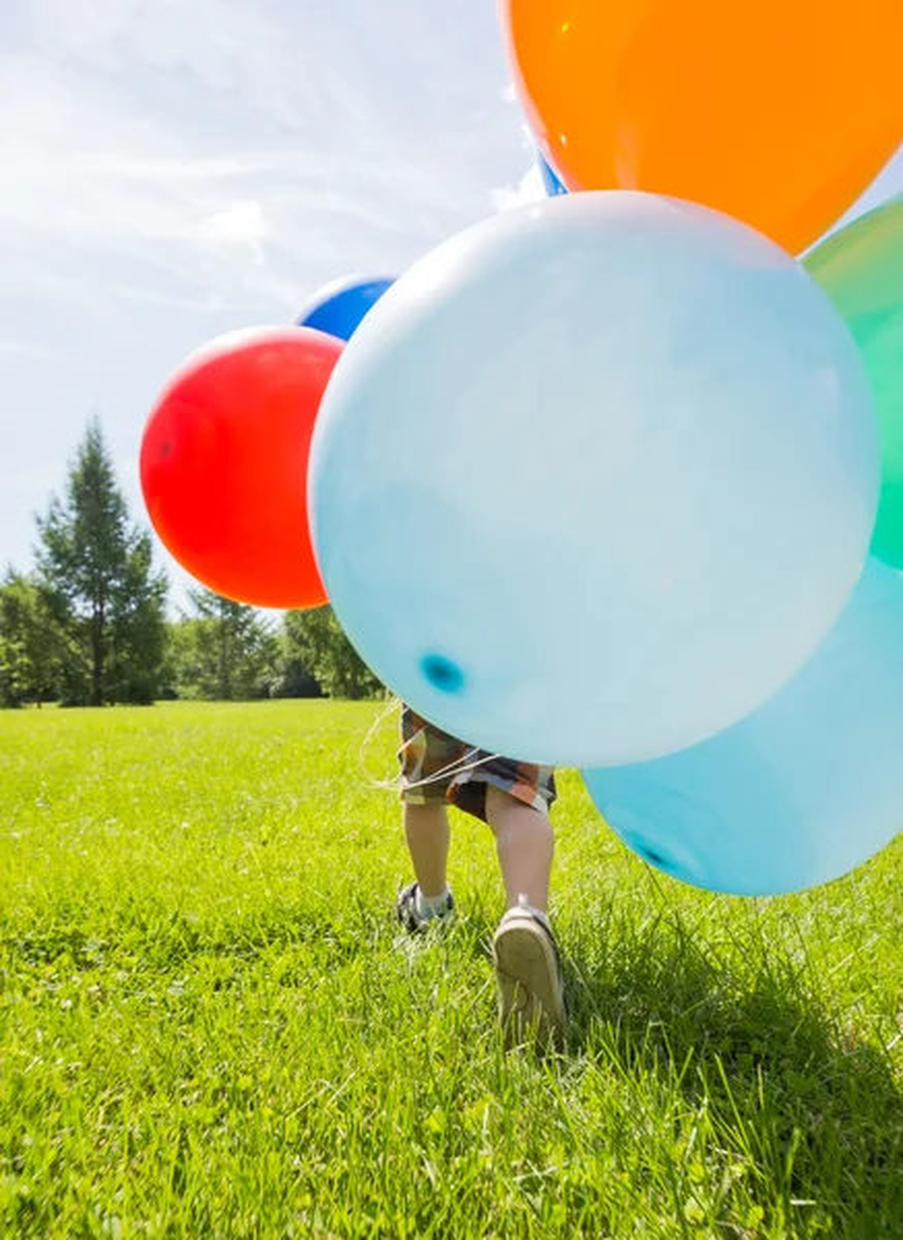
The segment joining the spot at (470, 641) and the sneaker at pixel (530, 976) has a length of 0.500 meters.
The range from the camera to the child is 1.490 meters.
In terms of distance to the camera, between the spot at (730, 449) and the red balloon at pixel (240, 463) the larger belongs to the red balloon at pixel (240, 463).
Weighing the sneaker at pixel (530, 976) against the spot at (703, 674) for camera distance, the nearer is the spot at (703, 674).
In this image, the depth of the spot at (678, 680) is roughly 1.005 meters.
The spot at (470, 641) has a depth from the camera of 0.999 meters.
